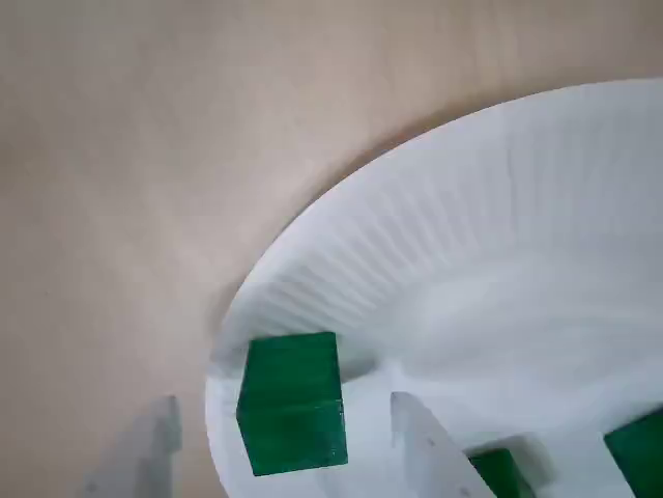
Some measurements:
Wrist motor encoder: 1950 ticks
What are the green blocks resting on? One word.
Plate
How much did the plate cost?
Can't tell from a photo.
Which one's nearer, the surface at (62, 465) or the surface at (90, 100)? Answer in JSON.
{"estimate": "surface at (90, 100)"}
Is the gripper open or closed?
It's open.
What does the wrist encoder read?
1950 ticks
